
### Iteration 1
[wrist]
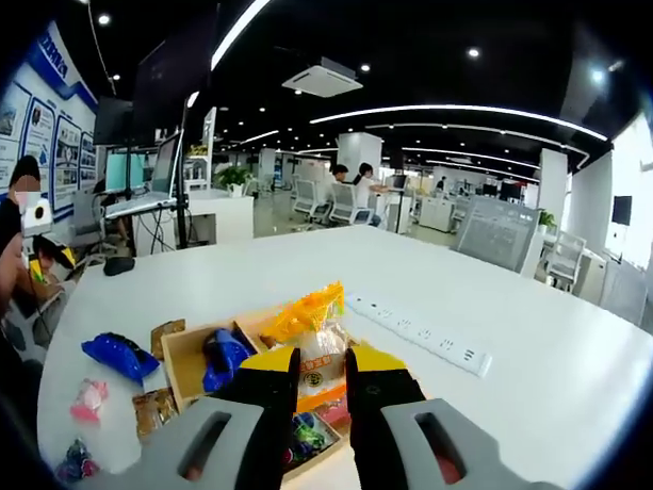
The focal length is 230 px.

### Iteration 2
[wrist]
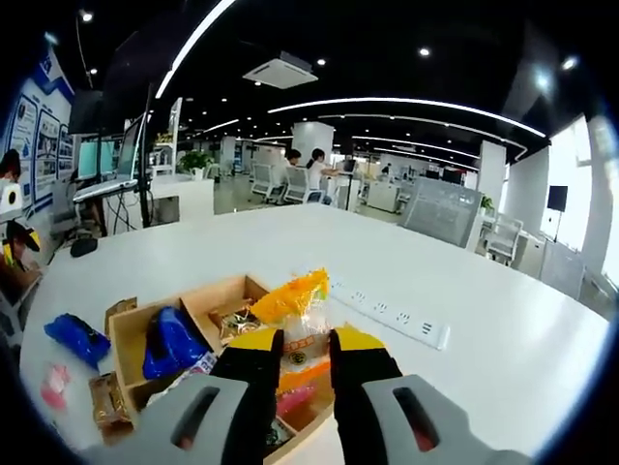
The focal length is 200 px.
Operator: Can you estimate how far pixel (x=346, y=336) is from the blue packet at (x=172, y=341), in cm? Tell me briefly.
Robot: Around 13.1 cm.
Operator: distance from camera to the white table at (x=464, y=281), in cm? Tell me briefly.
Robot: Depth: 38.3 cm.
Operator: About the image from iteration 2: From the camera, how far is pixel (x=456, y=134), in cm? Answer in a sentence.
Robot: It's roughly 370.9 cm from the lens.
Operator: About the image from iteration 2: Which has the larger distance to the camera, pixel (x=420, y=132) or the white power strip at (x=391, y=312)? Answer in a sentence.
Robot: Pixel (x=420, y=132) sits farther back.
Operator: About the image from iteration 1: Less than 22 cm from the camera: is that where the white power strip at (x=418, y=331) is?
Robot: No.
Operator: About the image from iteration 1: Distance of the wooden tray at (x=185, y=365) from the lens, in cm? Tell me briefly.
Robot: Approximately 20.2 cm.
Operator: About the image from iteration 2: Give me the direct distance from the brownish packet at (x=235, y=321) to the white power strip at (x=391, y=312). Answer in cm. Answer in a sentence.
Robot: It comes to 22.9 cm.
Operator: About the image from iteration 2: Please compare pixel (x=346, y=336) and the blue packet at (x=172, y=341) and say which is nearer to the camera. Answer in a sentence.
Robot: I'd say pixel (x=346, y=336).
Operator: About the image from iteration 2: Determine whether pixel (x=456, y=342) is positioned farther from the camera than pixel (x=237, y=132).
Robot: No.
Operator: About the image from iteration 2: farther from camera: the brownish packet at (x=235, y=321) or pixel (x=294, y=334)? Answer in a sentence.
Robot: I'd go with the brownish packet at (x=235, y=321).
